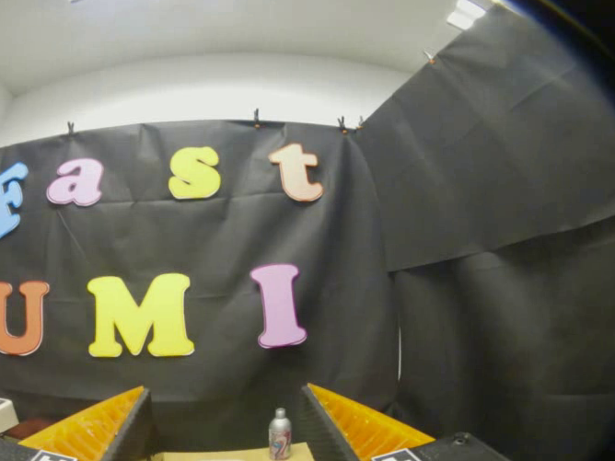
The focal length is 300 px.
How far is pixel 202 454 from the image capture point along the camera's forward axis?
2.073 ft

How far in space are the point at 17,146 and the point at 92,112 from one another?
57.8 cm

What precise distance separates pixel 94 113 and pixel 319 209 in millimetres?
1356

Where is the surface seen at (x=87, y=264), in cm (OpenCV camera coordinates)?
(-74.7, 11.1, 80.6)

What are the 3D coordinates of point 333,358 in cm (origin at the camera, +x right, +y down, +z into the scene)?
(12.3, 52.8, 101.3)

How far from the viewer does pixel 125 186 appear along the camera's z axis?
1.004 meters

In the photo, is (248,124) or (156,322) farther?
(248,124)

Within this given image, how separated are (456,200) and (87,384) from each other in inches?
57.77

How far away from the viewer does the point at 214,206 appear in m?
1.122

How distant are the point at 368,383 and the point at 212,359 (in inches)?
24.65

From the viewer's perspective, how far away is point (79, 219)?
0.858 metres

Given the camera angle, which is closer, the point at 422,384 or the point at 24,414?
the point at 24,414

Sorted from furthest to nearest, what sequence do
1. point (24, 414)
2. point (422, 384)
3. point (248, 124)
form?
point (248, 124), point (422, 384), point (24, 414)

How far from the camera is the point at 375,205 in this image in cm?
141.2

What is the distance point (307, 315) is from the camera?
1058mm

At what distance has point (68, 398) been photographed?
548mm

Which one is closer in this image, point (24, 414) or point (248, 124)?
point (24, 414)

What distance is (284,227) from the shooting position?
1.190 metres

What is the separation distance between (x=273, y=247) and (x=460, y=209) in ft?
2.434

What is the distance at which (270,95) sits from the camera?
5.595 feet

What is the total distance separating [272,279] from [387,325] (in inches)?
20.73

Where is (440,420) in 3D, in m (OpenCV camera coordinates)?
(0.564, 0.720, 0.802)

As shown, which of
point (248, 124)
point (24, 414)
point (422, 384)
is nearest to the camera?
point (24, 414)
